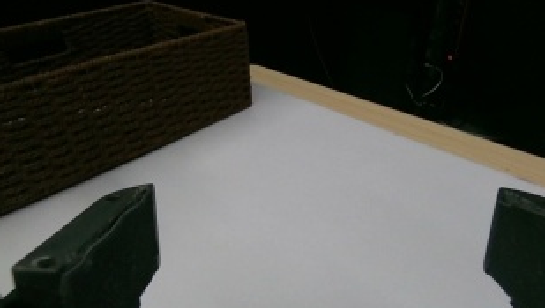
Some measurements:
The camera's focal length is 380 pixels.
Input: Give me the depth of point (74, 189).
Output: ~16.8 in
Input: I need to know which of point (332, 148) and point (306, 245) is farther from the camera.
Output: Point (332, 148)
Input: How far back from the lens is point (94, 74)?
Output: ~15.9 in
Input: Depth of point (108, 64) from the viewer?
Output: ~16.2 in
Input: please estimate depth for point (507, 247)
Output: ~3.2 in
Input: Give me the depth of point (438, 41).
Output: ~66.5 in
